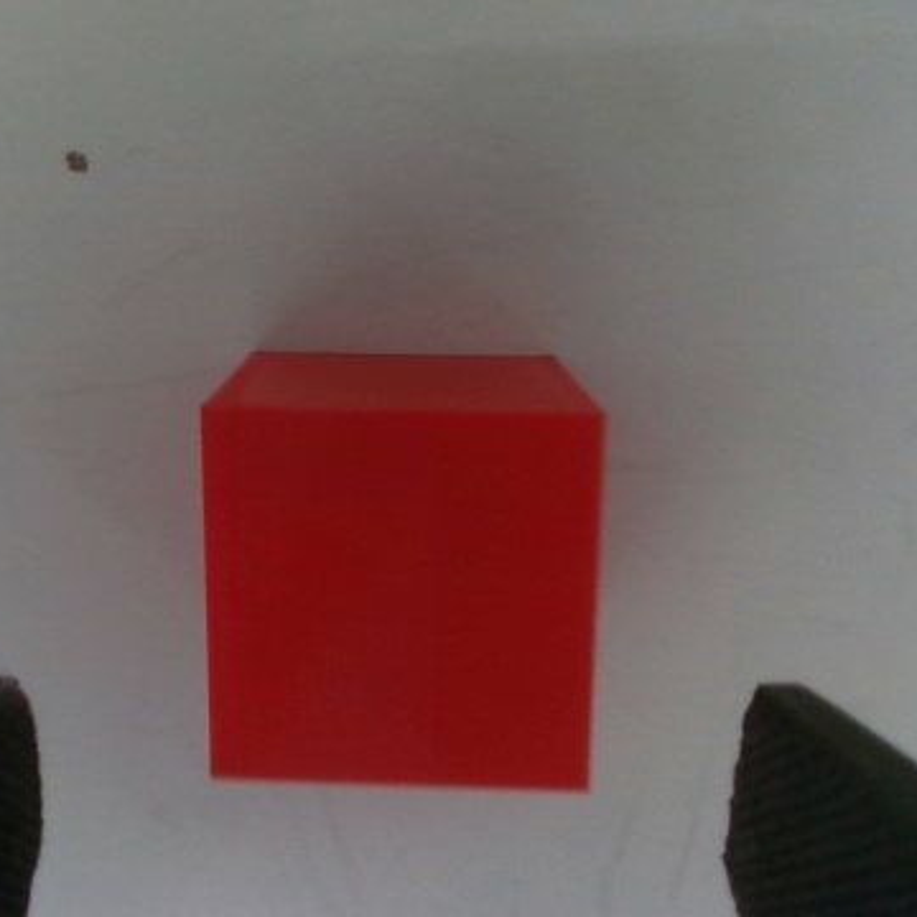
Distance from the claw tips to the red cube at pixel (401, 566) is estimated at 24 mm.
